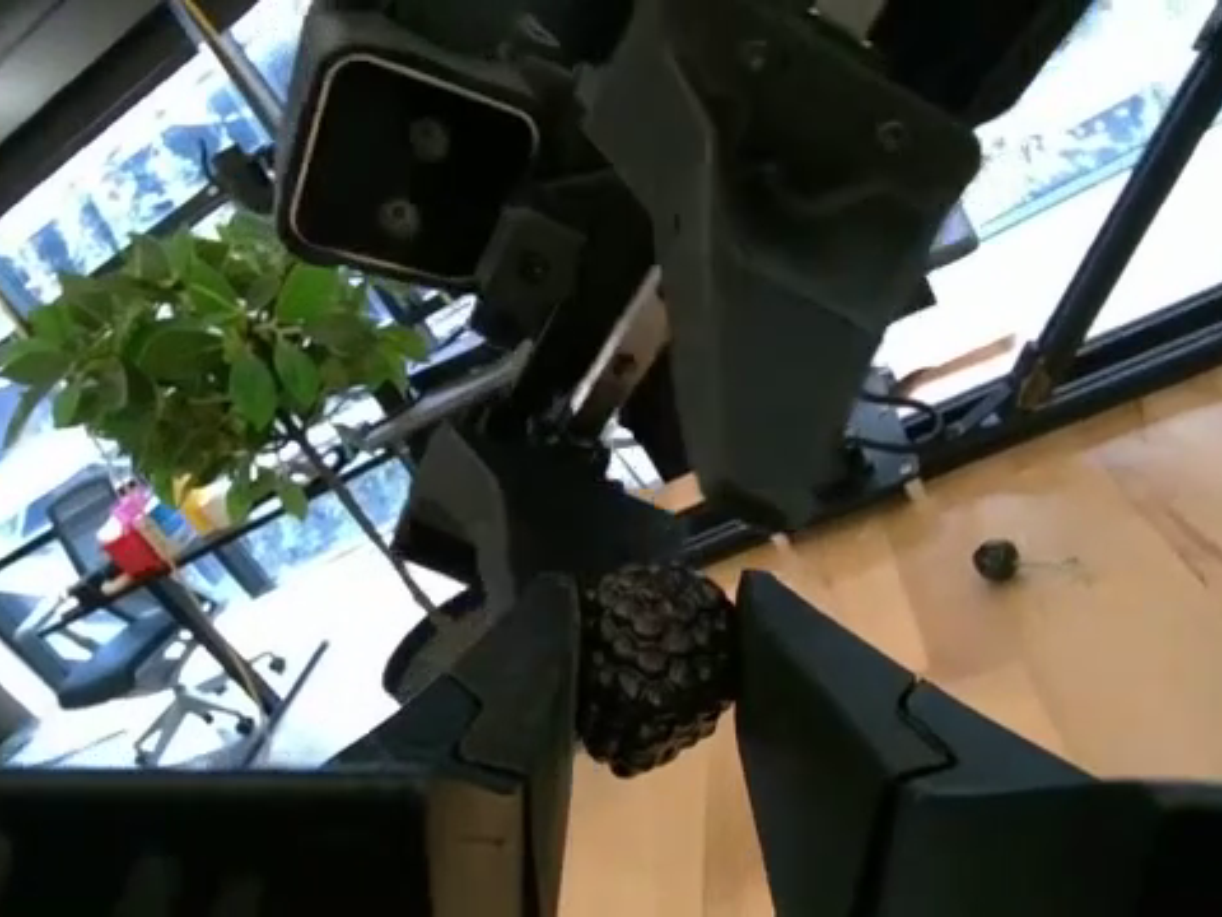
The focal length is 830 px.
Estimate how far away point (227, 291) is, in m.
0.464
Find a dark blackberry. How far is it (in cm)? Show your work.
Location: (660, 615)
Opposite edges: (656, 566), (656, 765)
Apparent span = 765 - 566 = 199 px
Real span: about 2.5 cm
Distance = focal length * real span / apparent span = 830 * 2.5 / 199 = 10.4 cm
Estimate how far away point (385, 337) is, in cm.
52.5
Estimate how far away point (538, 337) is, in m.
0.187
